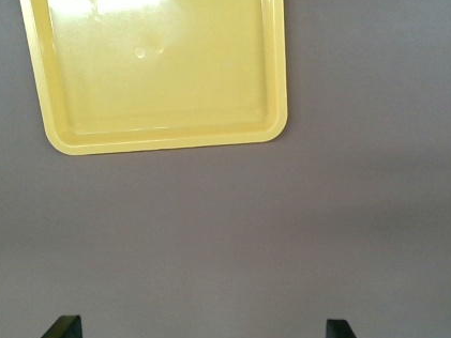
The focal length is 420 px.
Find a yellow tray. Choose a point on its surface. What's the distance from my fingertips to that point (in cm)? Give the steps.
Where the fingertips would meet: pixel (207, 326), depth ≈ 16.4 cm
Yellow tray: pixel (158, 34), depth ≈ 56.4 cm
Ahead = object depth - fingertip depth = 56.4 - 16.4 = 40.0 cm
Right of the fingertips ≈ -9.4 cm
Down from the fingertips ≈ -25.3 cm
Total distance = √(ahead² + right² + down²) = √(40.0² + (-9.4)² + (-25.3)²) = 48.3 cm
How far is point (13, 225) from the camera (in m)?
0.637
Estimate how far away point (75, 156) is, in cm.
60.8
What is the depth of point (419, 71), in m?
0.578
